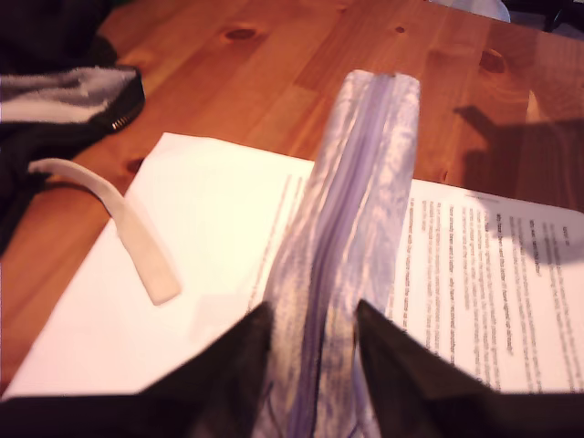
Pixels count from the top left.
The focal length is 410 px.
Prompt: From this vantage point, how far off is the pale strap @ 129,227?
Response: 25.0 cm

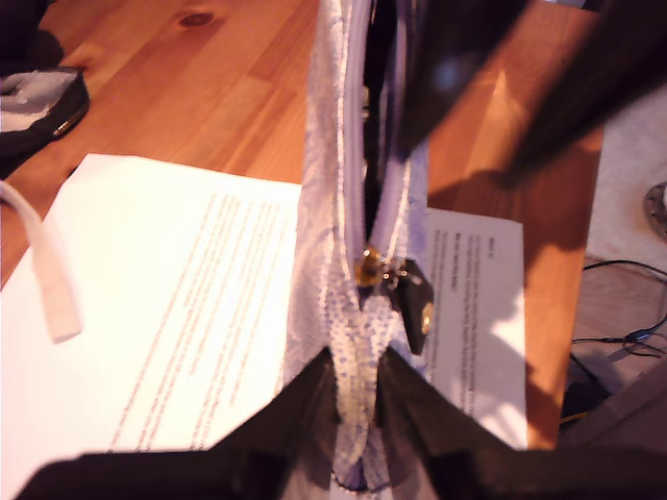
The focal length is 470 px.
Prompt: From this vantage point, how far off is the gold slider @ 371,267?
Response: 12.9 cm

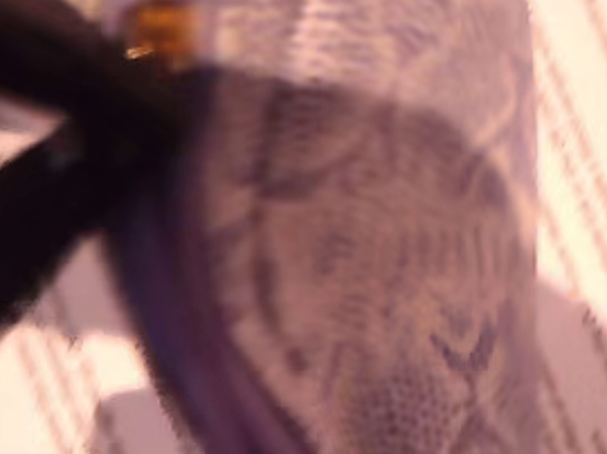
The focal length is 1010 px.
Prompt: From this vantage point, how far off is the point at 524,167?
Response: 20.4 cm

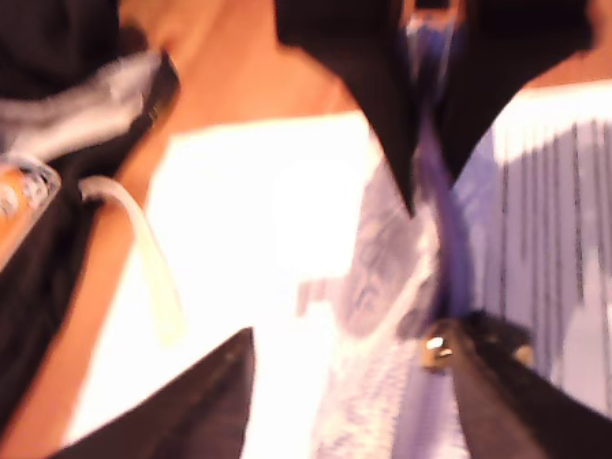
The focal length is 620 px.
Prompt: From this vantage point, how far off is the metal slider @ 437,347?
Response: 16.2 cm

